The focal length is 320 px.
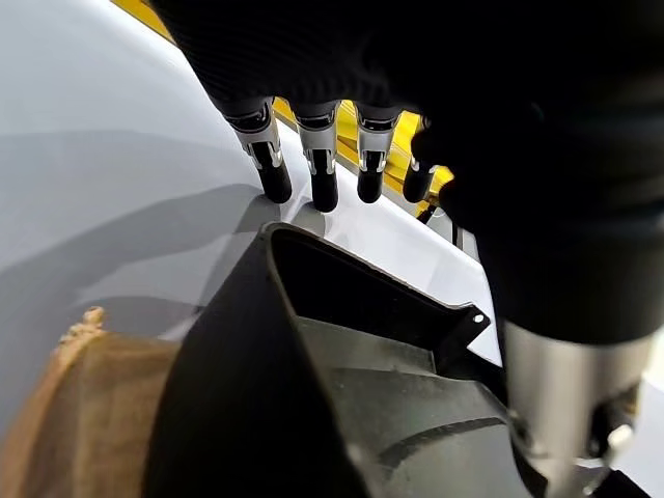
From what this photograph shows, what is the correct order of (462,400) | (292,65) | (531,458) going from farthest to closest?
(462,400)
(531,458)
(292,65)

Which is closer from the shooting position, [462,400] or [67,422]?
[67,422]

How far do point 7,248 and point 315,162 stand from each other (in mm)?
123

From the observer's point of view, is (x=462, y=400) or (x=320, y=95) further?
(x=462, y=400)

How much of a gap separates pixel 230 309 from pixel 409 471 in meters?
0.075

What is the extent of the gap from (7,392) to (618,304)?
0.157 m

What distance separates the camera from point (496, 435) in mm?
144

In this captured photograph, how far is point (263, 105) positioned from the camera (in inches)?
4.12

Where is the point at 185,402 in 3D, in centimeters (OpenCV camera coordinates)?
(-4.2, 3.7, 8.9)

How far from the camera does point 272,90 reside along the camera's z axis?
81mm

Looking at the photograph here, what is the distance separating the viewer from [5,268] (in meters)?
0.108

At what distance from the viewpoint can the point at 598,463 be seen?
8.8 centimetres

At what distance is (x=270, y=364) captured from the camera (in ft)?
0.240

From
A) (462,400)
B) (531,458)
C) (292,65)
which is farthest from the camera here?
(462,400)

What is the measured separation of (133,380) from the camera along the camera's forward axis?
0.320 feet

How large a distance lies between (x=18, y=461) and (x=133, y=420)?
2.6 cm

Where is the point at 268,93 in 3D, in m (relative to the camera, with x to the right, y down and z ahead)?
(-0.018, -0.044, 0.083)

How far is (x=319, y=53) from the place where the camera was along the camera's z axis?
0.065 metres

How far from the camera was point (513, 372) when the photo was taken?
0.084 m

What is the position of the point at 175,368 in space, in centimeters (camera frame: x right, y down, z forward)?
(-5.1, 3.1, 10.0)

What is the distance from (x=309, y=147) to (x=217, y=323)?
9.5cm

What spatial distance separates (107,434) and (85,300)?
0.051 meters
